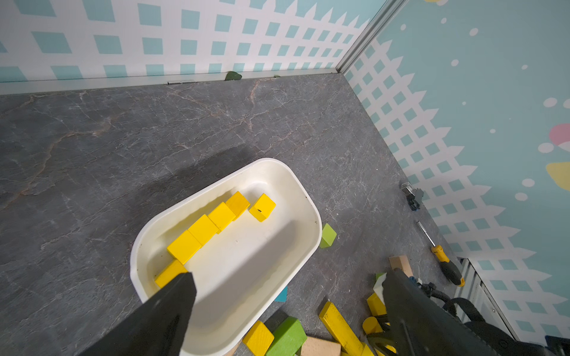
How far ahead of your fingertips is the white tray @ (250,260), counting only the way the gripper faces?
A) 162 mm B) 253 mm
A
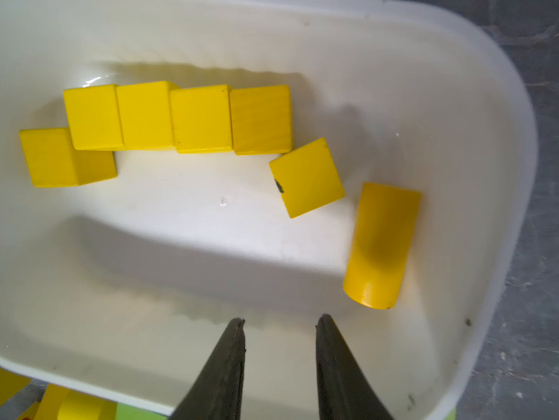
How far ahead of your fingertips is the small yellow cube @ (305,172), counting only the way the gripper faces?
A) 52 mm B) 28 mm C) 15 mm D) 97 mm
A
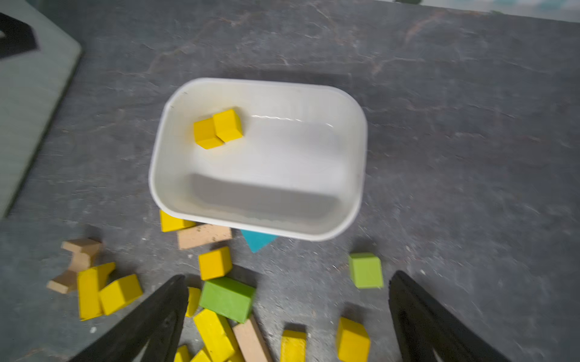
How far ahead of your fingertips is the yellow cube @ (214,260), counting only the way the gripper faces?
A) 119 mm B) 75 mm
A
